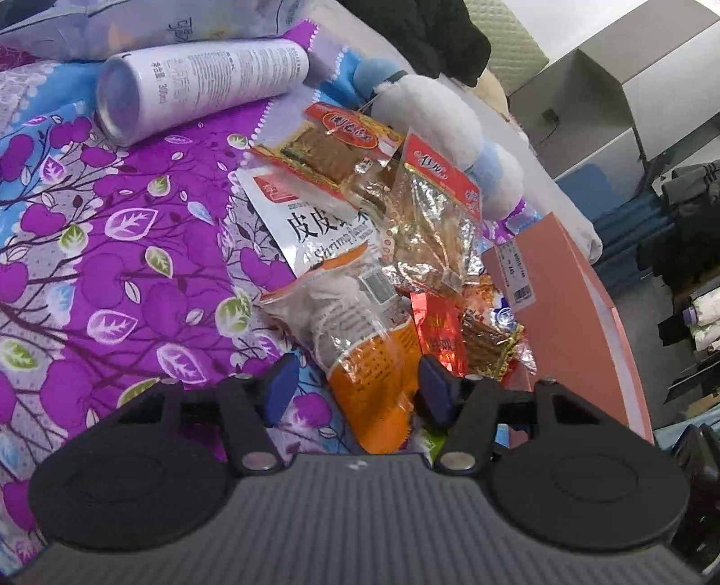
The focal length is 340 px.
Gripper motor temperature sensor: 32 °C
### Relative to the camera, is the orange packet @ (374, 360) farther off than the surface at (564, 114)?
No.

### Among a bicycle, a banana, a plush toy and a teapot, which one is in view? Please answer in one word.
Toy

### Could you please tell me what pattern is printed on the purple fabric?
Leaves, branches and round fruit shapes

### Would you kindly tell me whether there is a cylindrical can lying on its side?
Yes, a cylindrical can is lying on its side.

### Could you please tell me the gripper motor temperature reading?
32 °C

